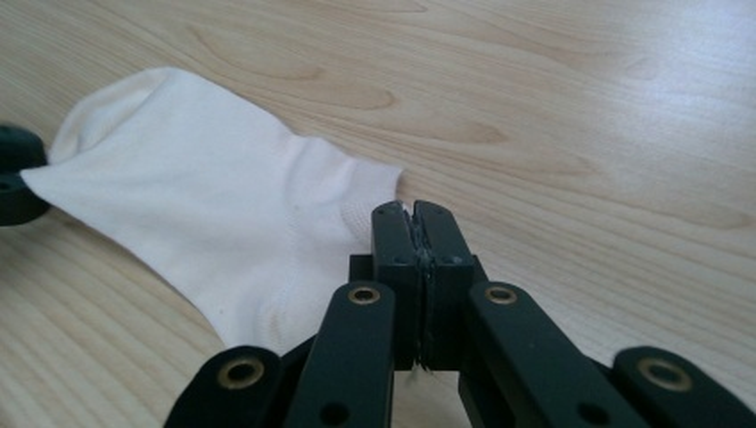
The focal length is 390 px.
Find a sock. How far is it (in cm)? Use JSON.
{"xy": [234, 200], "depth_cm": 13.7}
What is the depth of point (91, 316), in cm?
14.1
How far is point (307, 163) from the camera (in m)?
0.144
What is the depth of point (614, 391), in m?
0.051
